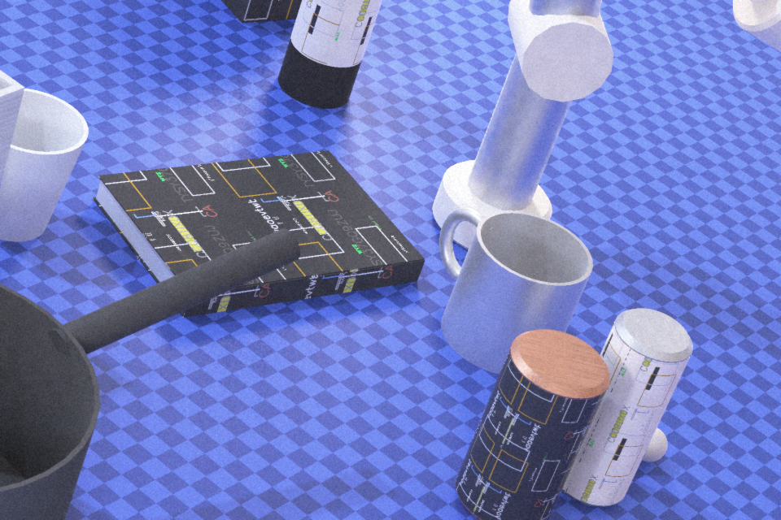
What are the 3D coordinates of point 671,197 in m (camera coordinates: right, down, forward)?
(0.231, -0.051, 1.894)

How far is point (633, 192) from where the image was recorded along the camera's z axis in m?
1.88

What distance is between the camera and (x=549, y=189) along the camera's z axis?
1847 millimetres

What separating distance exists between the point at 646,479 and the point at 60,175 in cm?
44.8

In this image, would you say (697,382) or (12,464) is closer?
(12,464)

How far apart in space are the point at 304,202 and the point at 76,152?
20.6cm

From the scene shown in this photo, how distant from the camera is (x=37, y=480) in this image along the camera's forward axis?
1.22 meters

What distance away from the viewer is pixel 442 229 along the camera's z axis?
1669mm

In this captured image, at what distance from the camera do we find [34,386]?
4.463 ft

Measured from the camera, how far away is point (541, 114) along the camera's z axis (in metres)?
1.69

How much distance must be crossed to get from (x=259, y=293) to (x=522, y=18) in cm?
28.0

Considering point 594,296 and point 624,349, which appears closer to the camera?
point 624,349

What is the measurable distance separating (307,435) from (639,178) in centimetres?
50.8

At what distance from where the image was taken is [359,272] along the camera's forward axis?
1642mm

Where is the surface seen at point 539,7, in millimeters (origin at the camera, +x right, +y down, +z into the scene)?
(106, -180, 1646)

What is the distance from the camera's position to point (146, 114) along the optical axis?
1.76 meters

